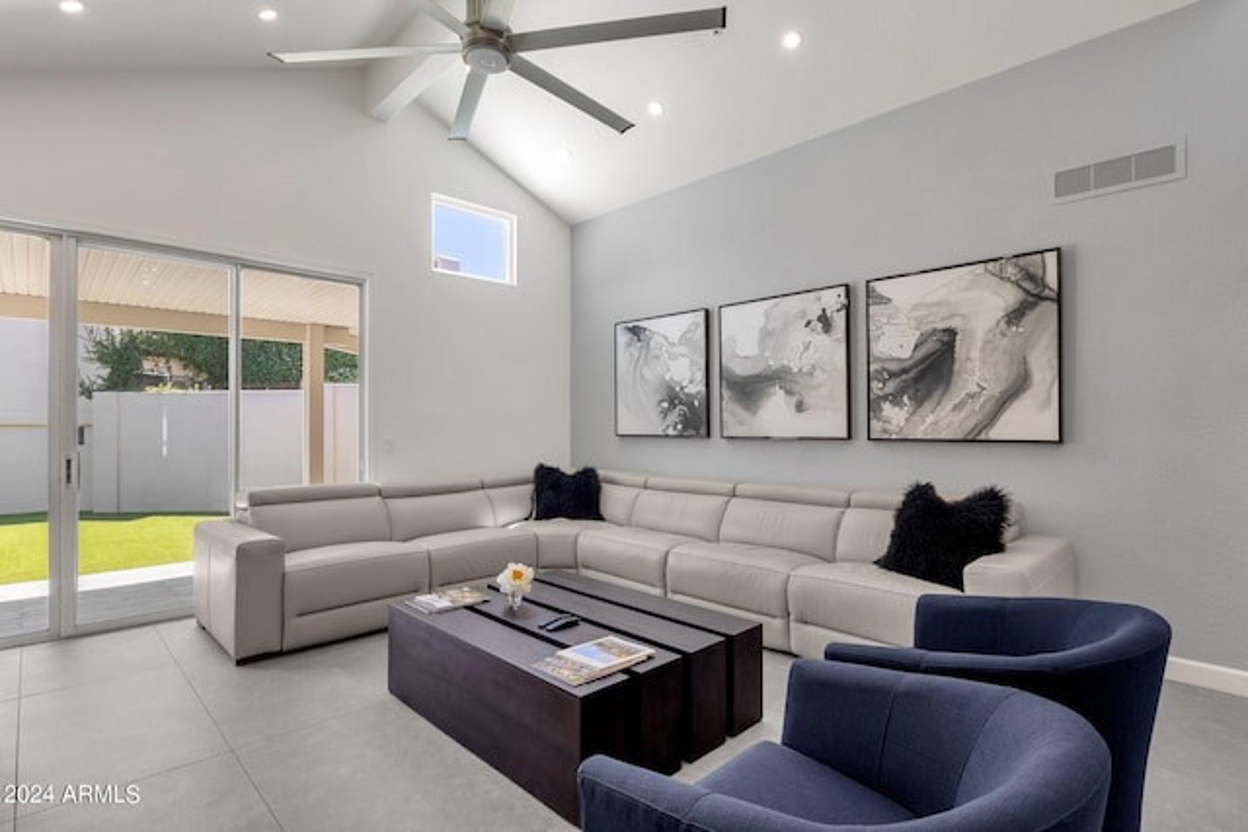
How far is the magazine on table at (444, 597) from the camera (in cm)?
299.6
